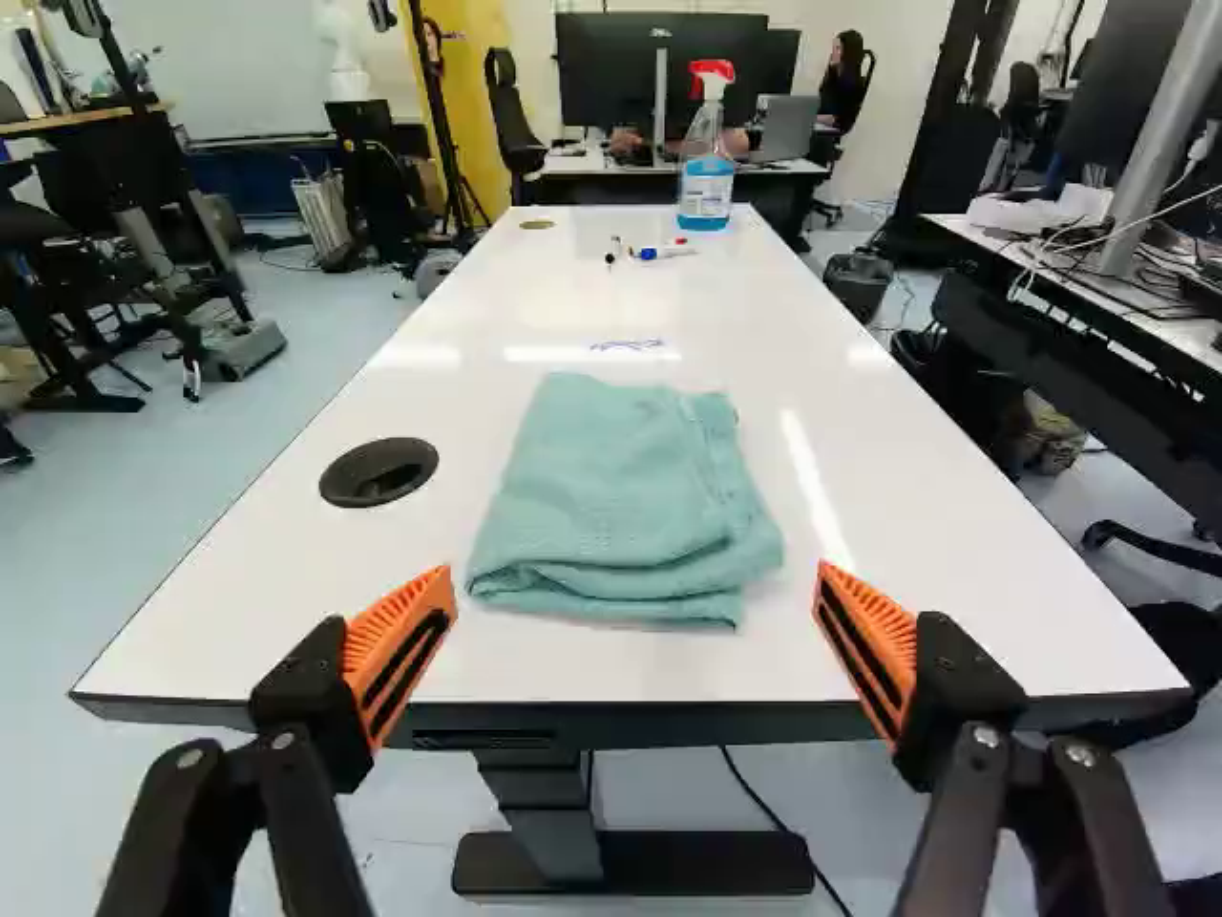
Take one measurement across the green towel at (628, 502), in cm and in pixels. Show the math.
Real size ≈ 17.5 cm
Edges: (500, 485), (775, 523)
Size in pixels = √((775 − 500)² + (523 − 485)²) = 278 px
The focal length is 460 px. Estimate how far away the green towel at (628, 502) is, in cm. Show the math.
Distance = focal length × real size / size in pixels = 460 × 17.5 / 278 = 29.0 cm
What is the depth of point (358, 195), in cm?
294.1
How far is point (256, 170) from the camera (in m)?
4.105
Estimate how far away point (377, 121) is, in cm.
253.8
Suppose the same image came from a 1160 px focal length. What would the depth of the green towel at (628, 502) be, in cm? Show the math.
Distance = focal length × real size / size in pixels = 1160 × 17.5 / 278 = 73.0 cm
